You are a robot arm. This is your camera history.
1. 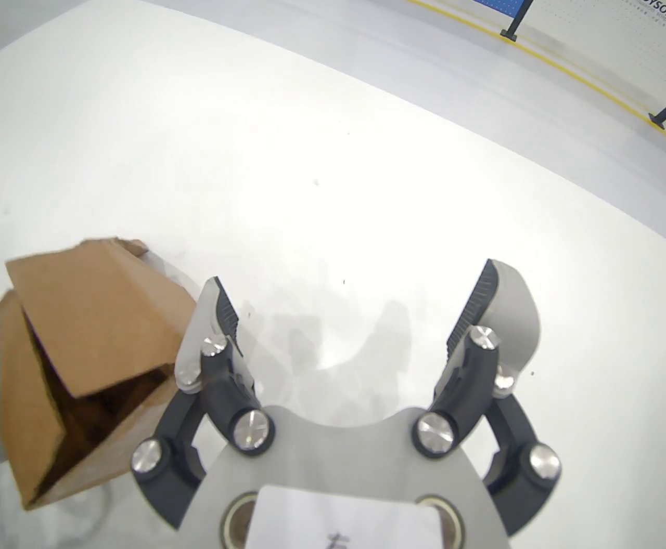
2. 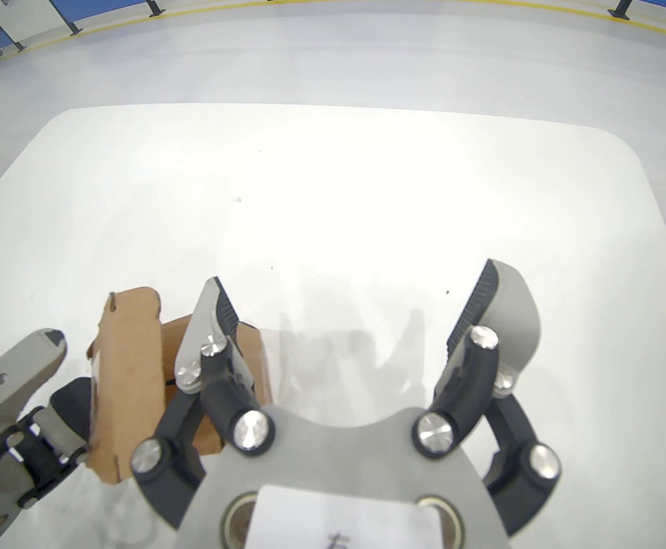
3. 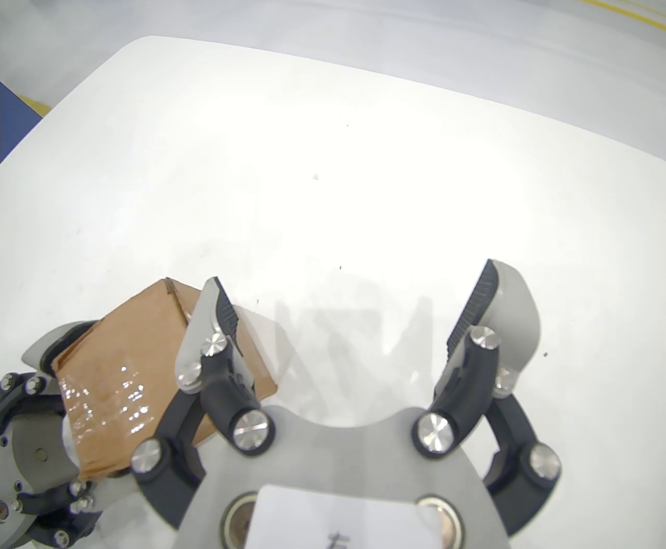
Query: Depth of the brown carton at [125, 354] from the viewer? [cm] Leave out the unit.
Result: 12.8
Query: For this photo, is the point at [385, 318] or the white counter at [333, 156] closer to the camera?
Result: point at [385, 318]
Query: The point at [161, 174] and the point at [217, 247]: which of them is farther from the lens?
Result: point at [161, 174]
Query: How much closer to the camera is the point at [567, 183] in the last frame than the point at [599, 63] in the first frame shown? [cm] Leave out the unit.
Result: 164.0
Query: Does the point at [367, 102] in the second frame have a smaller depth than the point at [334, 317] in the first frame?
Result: no
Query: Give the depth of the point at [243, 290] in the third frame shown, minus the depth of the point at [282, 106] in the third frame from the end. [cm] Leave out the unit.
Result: -6.7
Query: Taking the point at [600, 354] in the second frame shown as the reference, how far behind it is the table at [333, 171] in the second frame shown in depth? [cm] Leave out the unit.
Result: 11.2
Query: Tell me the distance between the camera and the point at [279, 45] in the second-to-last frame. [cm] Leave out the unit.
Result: 184.1
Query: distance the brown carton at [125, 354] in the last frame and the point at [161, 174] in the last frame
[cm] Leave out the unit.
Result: 24.2
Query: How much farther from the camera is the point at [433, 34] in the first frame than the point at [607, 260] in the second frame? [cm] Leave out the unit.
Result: 164.8
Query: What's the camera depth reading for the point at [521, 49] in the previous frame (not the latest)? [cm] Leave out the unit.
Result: 159.4
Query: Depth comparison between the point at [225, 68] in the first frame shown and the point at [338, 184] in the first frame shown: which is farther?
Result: point at [225, 68] in the first frame shown
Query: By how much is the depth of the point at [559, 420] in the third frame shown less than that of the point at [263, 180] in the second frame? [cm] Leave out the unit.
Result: 14.7
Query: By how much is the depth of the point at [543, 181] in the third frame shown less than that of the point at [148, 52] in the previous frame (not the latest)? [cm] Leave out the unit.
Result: 179.8
